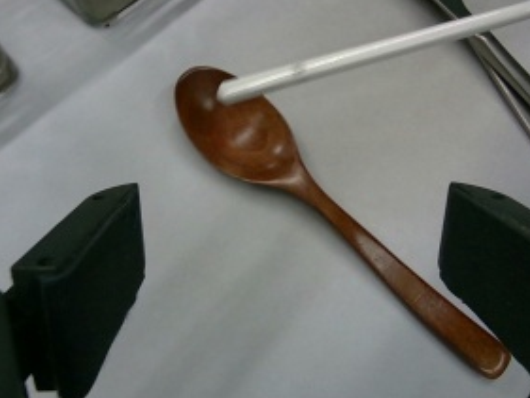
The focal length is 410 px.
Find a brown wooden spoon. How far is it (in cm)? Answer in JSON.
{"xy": [238, 132], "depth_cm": 18.4}
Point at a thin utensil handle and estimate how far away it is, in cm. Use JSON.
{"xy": [481, 351], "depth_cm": 16.4}
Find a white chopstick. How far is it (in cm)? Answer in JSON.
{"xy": [466, 27], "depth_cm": 14.7}
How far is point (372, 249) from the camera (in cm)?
17.5
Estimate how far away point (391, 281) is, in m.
0.173
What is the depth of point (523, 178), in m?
0.202
